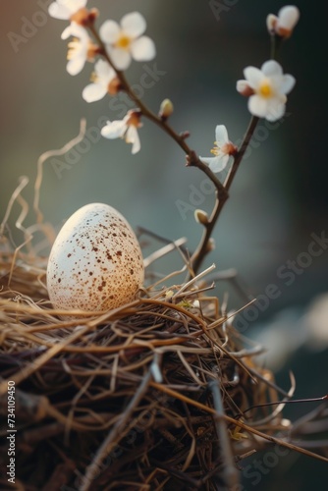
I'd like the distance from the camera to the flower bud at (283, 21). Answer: 0.292 m
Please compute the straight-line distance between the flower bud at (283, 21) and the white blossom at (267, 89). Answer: 0.024 m
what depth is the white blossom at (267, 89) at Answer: 0.293 m
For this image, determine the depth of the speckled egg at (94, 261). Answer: 0.337 m
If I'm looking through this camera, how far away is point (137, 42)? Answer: 0.286 m
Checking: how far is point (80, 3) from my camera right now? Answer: 0.294 m
